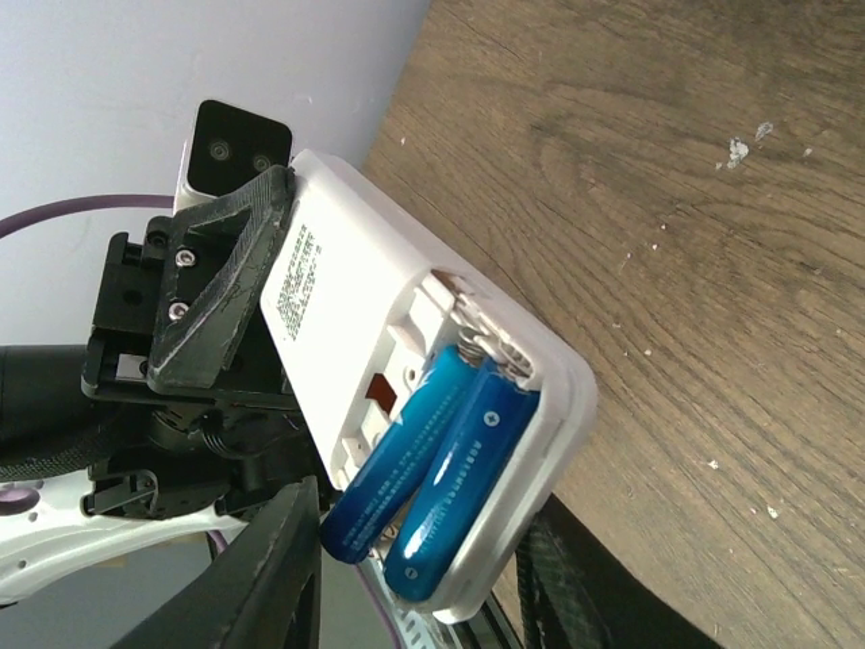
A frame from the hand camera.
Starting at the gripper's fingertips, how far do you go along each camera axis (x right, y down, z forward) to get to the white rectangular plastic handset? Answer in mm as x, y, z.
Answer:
(-14, -40, 9)
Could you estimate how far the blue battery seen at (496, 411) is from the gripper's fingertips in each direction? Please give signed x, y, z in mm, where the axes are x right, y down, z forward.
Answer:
(8, -22, -19)
